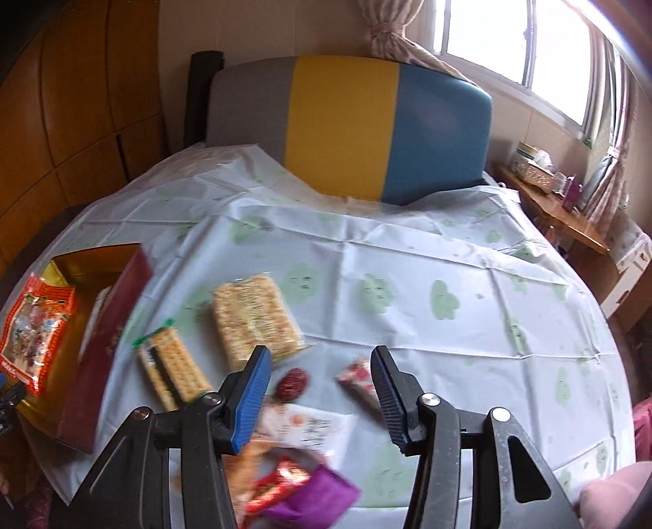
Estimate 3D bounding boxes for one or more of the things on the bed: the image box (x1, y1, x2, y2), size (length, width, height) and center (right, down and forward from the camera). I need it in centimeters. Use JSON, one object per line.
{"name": "dried red date", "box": [275, 368, 309, 402], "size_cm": [3.2, 1.9, 1.9], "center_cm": [-2.9, 10.8, 19.8]}

